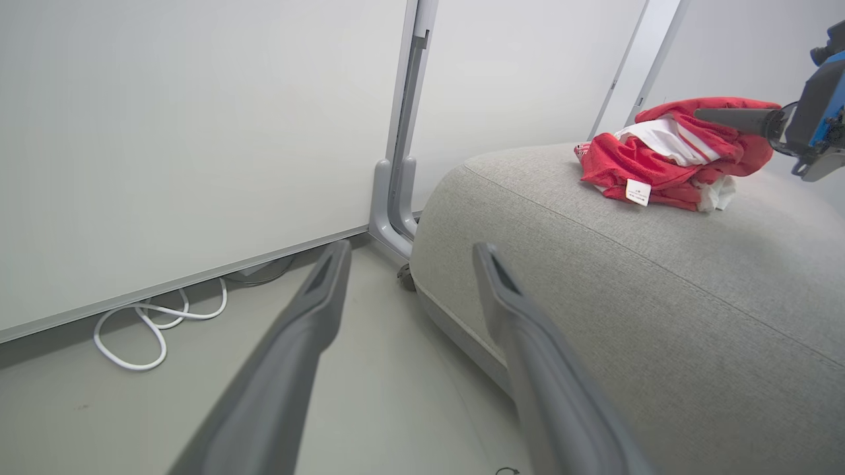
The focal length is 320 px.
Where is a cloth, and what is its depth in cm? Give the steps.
Position in the image: (676, 152)
Edge pixels: (595, 137), (767, 161)
Span in the image = √((767 − 595)² + (161 − 137)²) = 174 px
Physical span ≈ 19.4 cm
Depth = focal length × physical span ÷ span in the image = 320 × 19.4 ÷ 174 = 35.7 cm
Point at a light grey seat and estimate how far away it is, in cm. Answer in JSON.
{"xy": [690, 299], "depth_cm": 28.6}
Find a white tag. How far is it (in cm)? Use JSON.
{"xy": [638, 190], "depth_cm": 35.8}
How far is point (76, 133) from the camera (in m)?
0.35
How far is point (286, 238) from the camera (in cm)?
62.9
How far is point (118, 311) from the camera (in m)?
0.53
